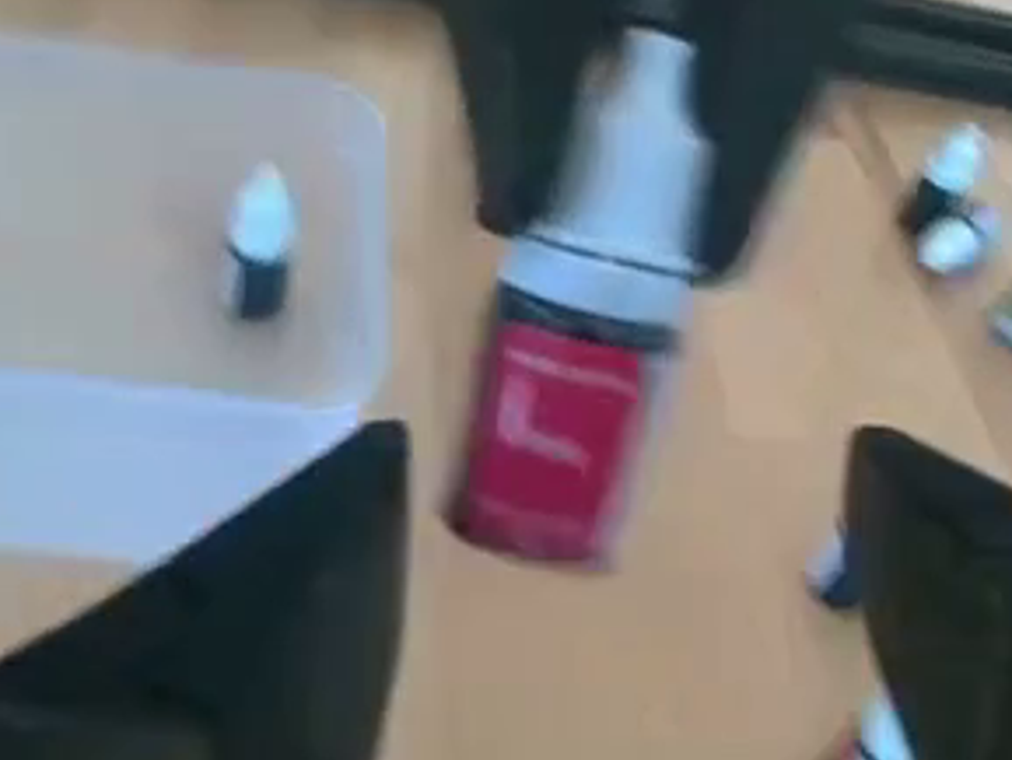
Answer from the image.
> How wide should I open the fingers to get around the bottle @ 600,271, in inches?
roughly 0.7 in
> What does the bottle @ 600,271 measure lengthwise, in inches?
That's around 2.0 in.
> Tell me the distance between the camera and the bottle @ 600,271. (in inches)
That's 4.0 in.
